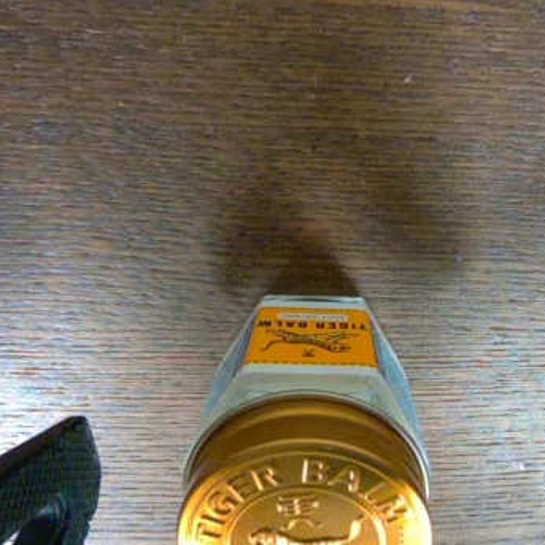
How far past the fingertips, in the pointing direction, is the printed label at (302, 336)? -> 1.2 centimetres
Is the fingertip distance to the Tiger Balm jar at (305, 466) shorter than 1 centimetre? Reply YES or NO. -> NO
